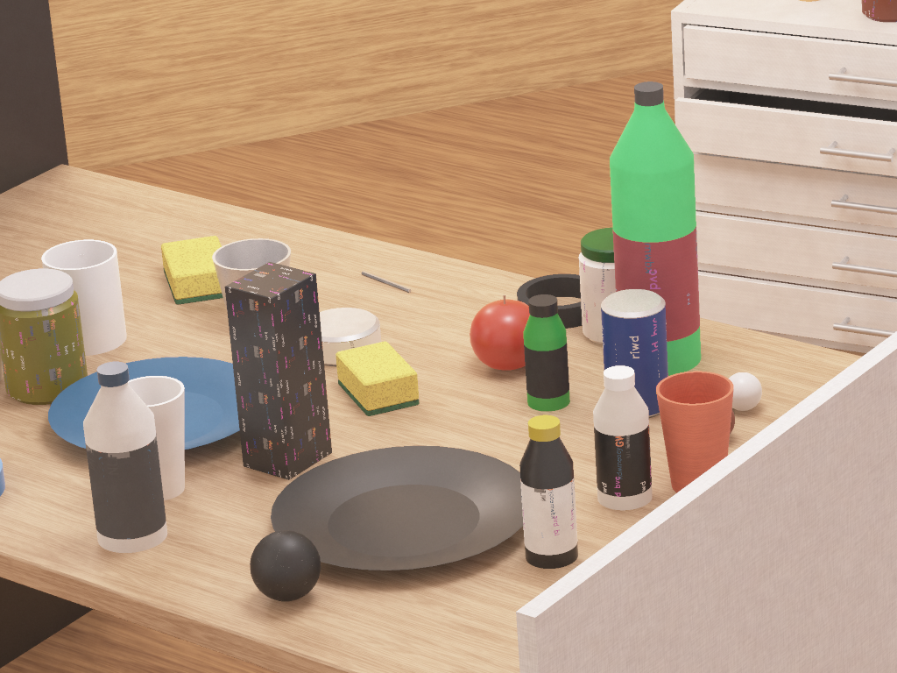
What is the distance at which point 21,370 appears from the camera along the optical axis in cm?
346.8

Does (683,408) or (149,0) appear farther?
(149,0)

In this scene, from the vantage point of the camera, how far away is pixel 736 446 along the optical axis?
3.292 meters

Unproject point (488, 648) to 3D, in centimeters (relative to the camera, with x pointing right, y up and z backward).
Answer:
(3.6, -28.3, -296.1)

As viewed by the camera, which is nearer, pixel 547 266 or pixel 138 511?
pixel 138 511

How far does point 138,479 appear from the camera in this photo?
123.72 inches

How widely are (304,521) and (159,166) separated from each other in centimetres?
269.3

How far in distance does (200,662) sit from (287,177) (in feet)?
5.453

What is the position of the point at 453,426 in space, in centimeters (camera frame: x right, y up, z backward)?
(0.5, -9.3, -337.6)

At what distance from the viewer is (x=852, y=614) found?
322.7 centimetres

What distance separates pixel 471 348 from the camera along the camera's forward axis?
3546 mm

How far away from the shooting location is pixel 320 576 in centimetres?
310.4

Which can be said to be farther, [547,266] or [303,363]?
[547,266]

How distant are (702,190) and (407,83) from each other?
3.742 feet

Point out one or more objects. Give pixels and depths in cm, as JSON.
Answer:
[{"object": "ball", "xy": [285, 565], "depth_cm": 302.4}]

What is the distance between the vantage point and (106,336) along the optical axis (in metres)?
3.593

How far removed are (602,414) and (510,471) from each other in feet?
0.437

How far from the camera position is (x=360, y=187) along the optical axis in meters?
5.653
